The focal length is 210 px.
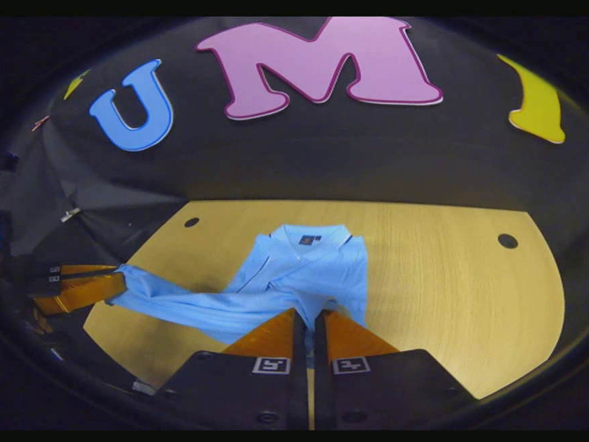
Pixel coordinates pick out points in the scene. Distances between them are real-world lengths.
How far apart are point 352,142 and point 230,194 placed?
0.446 metres

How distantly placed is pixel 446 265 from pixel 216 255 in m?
0.549

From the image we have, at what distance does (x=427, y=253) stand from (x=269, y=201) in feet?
1.607

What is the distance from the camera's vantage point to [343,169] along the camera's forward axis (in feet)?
1.511

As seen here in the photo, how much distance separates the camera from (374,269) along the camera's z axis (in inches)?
14.54

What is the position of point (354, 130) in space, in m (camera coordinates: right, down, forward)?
(0.112, -0.202, 0.347)

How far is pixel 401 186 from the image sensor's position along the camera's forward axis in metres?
0.451

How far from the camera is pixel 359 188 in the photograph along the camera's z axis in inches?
19.97

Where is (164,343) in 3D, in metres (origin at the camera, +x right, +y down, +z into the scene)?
(-0.289, 0.285, 0.277)

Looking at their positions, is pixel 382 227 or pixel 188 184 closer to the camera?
pixel 382 227

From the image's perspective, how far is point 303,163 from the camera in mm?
470

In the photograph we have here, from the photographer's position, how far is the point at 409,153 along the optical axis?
350 mm

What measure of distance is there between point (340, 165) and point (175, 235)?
582 mm

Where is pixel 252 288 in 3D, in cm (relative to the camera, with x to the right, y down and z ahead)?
(-8.5, 15.0, 38.3)

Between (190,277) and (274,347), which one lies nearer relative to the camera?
(274,347)

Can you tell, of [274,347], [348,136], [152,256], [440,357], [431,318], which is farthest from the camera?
[152,256]

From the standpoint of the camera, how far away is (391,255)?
1.270ft

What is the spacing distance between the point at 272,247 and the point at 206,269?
0.596ft

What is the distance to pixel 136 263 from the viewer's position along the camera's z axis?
0.559 meters

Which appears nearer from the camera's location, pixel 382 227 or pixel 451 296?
pixel 451 296

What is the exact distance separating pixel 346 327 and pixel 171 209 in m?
0.876

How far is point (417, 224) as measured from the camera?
44.5 centimetres

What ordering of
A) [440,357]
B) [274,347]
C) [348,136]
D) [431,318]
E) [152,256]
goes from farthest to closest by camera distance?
[152,256] → [348,136] → [431,318] → [440,357] → [274,347]
